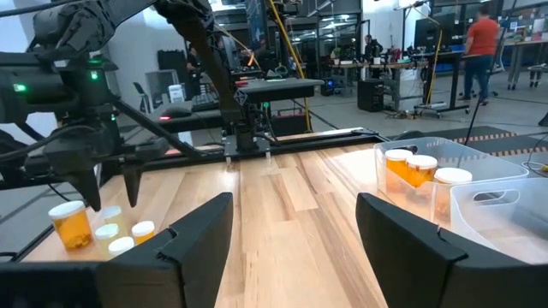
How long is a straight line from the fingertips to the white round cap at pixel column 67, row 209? 44.8 centimetres.
